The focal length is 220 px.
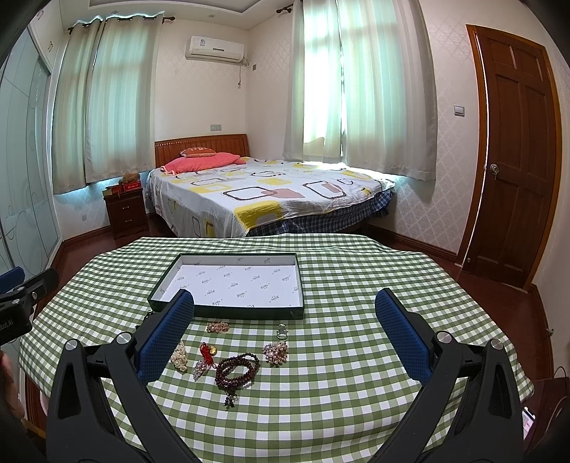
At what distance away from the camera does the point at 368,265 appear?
58.1 cm

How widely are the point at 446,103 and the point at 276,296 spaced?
1.802 meters

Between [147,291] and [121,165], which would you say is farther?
[121,165]

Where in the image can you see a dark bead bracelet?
(237, 369)

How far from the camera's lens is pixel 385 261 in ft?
1.963

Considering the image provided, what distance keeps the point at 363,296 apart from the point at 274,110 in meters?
2.638

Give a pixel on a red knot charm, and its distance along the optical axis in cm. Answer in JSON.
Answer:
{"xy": [207, 351], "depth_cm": 31.2}

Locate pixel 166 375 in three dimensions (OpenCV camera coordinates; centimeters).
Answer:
(-19.2, 23.6, 26.0)

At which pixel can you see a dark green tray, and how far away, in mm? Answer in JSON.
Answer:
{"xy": [298, 281], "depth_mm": 483}

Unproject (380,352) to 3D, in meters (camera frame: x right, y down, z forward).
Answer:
(0.166, 0.214, 0.312)

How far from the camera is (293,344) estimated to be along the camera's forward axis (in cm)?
34.4

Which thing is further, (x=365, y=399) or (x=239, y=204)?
(x=239, y=204)

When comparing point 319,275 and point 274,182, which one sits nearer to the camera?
point 319,275

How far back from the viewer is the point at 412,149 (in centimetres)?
141.2

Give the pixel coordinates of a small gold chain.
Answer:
(217, 327)

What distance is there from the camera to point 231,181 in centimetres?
140.6

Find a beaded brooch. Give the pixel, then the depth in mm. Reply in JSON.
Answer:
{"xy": [275, 353], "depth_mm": 314}

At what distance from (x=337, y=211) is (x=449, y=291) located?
839mm

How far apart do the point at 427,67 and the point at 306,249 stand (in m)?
1.710

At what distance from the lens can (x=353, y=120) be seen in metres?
1.699

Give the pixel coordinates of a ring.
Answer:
(281,332)

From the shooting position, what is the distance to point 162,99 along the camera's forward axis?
6.770 ft

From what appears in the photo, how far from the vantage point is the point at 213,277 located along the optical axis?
52.5 centimetres
